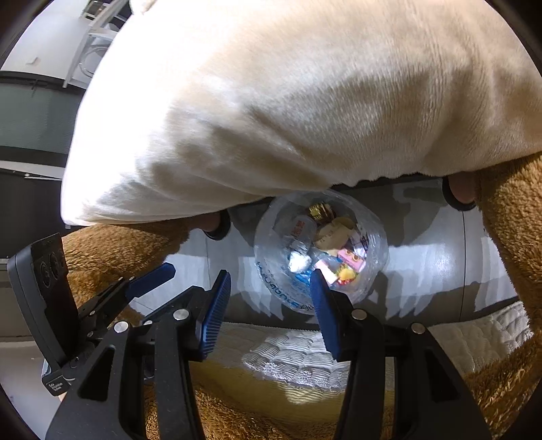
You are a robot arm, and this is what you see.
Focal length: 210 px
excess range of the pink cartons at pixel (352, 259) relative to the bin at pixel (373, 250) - 115 mm
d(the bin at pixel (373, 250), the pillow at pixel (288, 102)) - 305 mm
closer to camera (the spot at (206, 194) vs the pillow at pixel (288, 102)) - the pillow at pixel (288, 102)
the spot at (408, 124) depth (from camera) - 75 mm
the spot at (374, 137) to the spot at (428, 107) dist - 34 mm
